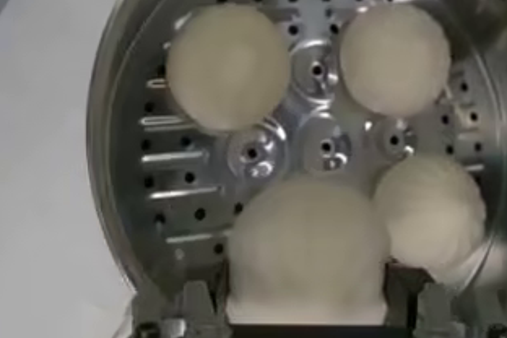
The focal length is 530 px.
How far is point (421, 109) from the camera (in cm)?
36.5
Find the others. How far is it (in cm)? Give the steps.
Position in the image: (228, 67)
Endpoints: (228, 4), (228, 130)
Size in the image = 130 - 4 = 126 px
True size ≈ 7.9 cm
Depth = focal length * true size / size in the image = 530 * 7.9 / 126 = 33.2 cm
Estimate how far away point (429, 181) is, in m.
0.335
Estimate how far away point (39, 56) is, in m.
0.455
